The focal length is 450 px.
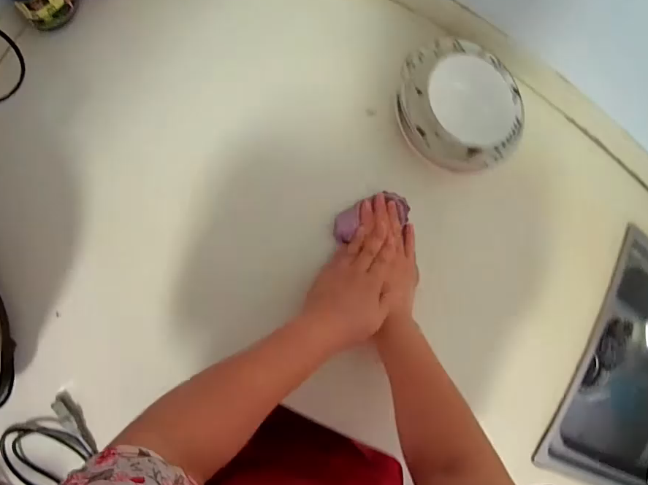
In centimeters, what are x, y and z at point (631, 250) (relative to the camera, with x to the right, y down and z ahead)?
(52.7, 2.1, 63.9)

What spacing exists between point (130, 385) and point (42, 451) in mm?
181

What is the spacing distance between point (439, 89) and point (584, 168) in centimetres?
32.8

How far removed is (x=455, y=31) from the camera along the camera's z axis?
596 millimetres

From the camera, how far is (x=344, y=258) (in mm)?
529

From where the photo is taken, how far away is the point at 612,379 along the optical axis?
0.838m

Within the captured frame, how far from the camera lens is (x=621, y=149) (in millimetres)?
642

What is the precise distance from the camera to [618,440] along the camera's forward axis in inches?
32.15

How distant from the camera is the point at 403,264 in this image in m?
0.549

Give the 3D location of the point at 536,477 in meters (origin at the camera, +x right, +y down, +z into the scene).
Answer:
(0.341, 0.374, 0.586)

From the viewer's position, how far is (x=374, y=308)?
479mm

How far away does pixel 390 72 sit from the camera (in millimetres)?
608

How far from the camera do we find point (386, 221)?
562mm

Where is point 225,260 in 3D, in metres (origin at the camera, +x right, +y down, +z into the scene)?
(-0.127, 0.023, 0.575)
